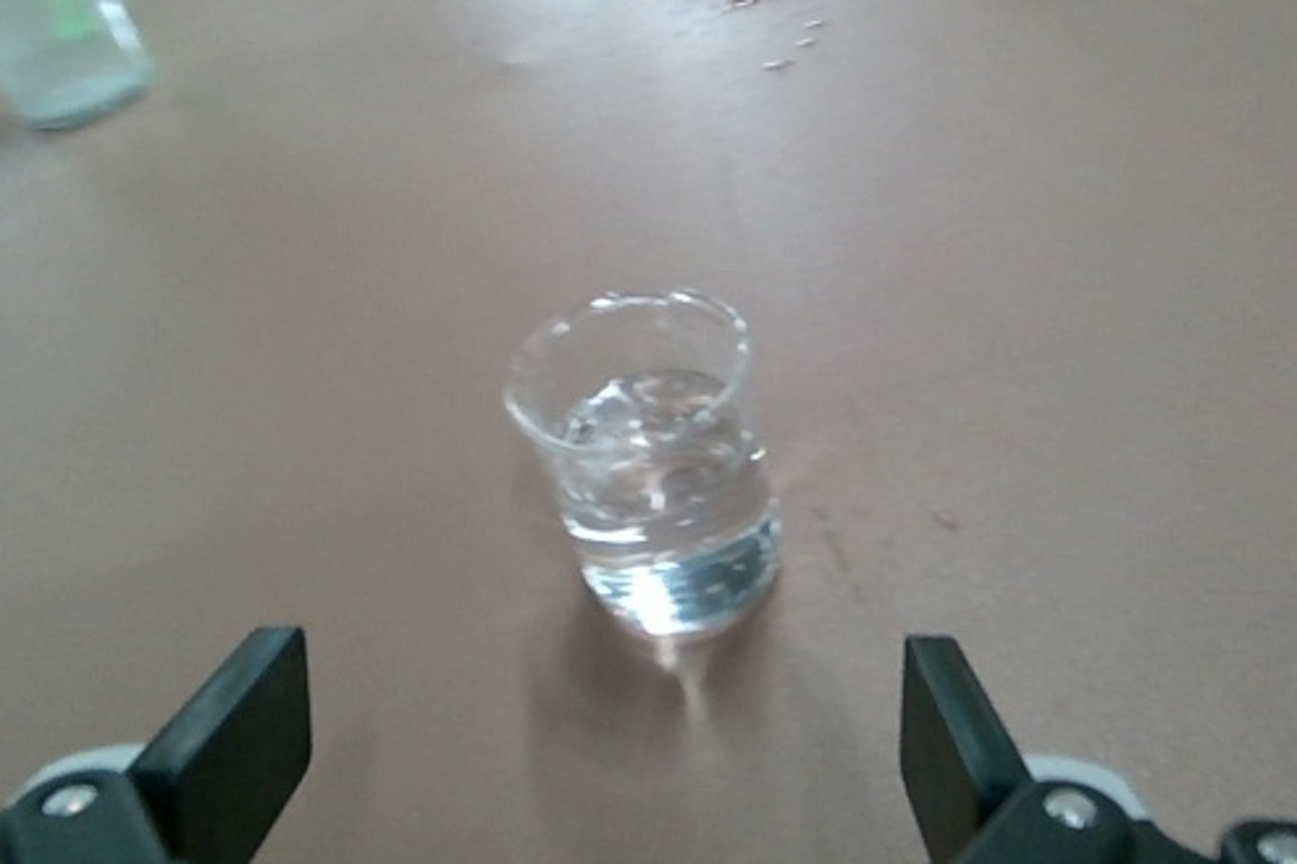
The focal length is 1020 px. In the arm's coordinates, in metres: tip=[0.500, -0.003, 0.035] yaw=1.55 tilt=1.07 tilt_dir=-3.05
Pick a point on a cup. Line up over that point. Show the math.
Cup: at (626, 387)
Going straight down, the gripper lands at: (671, 788)
Offset right in the image: about -0.004 m
Offset up in the image: about 0.080 m
Image right, in the arm's axes = (cos(yaw), sin(yaw)) = (cos(1.55), sin(1.55)) = (0.021, 1.000)
Image up, in the arm's axes = (-sin(yaw), cos(yaw)) = (-1.000, 0.021)
Move = offset right * image right + offset up * image up = -0.004 * (0.021, 1.000) + 0.080 * (-1.000, 0.021) = (-0.080, -0.002) m
Target = tip + move = (0.500, -0.003) + (-0.080, -0.002) = (0.420, -0.005) m
Length of the move = sqrt((-0.080)^2 + (-0.002)^2) = 0.080 m
Lined up before moving (within 0.02 m)? 0.080 >= 0.02, so no
